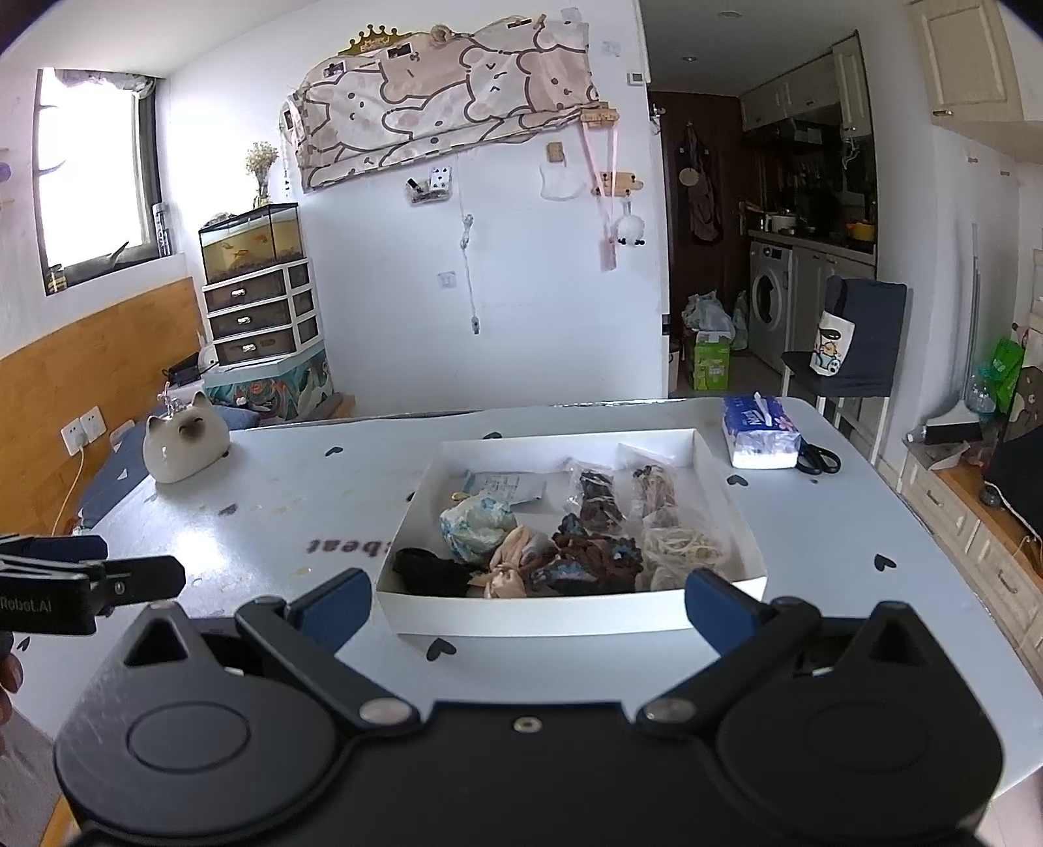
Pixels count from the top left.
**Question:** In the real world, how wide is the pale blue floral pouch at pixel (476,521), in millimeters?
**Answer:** 73 millimeters

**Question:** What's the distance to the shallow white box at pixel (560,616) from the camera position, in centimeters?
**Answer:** 35.8 centimeters

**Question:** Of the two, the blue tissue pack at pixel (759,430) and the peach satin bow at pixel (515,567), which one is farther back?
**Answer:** the blue tissue pack

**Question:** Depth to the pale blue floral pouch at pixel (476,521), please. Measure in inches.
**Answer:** 18.0 inches

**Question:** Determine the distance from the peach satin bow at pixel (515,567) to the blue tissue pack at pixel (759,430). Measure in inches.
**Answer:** 13.4 inches

